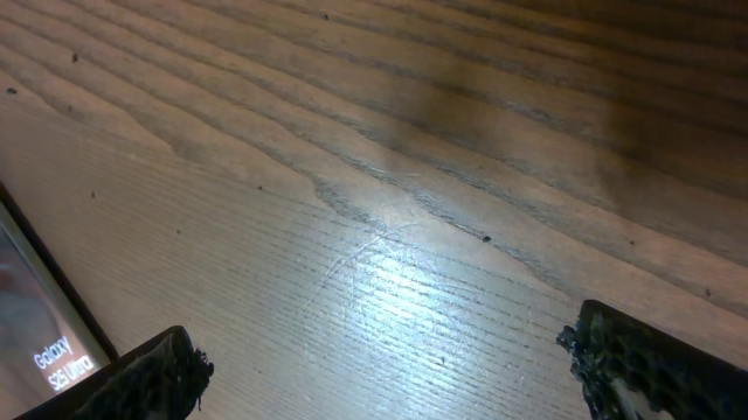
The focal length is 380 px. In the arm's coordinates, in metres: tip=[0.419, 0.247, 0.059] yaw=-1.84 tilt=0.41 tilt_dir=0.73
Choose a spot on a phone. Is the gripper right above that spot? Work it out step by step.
Phone: pixel (53, 355)
Going straight down, the gripper lands at: (426, 261)
Error right in the image ≈ -0.268 m
Error up in the image ≈ -0.109 m
Image right, in the arm's axes = (cos(yaw), sin(yaw)) = (cos(-1.84), sin(-1.84)) = (-0.266, -0.964)
Image up, in the arm's axes = (-sin(yaw), cos(yaw)) = (0.964, -0.266)
Move = error right · image right + error up · image up = -0.268 · (-0.266, -0.964) + (-0.109) · (0.964, -0.266) = (-0.034, 0.287) m
Goal = tip + move = (0.419, 0.247) + (-0.034, 0.287) = (0.385, 0.534) m
Distance to move = √((-0.034)² + 0.287²) = 0.289 m
Lined up (within 0.02 m)? 0.289 ≥ 0.02, so no
